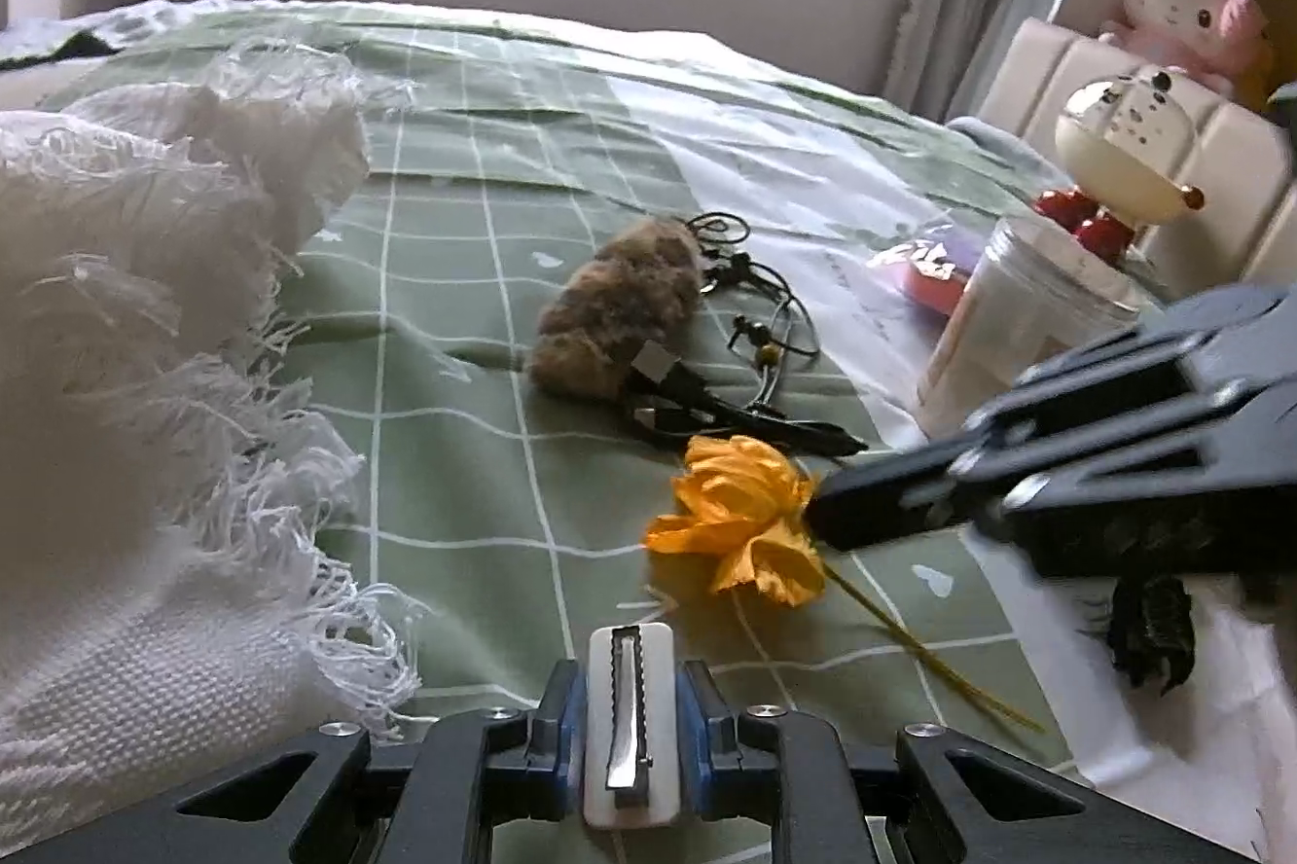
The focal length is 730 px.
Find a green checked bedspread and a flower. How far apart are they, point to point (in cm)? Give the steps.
Green checked bedspread: pixel (506, 506), depth ≈ 20.6 cm
Flower: pixel (744, 497), depth ≈ 19.1 cm
Gap across the image ≈ 6.5 cm
Depth gap = 20.6 − 19.1 = 1.5 cm
Straight-line distance = √(gap across the image² + depth gap²) = √(6.5² + 1.5²) = 6.7 cm
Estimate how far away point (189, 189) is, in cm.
14.2
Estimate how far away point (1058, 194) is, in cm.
84.0
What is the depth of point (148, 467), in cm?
13.2
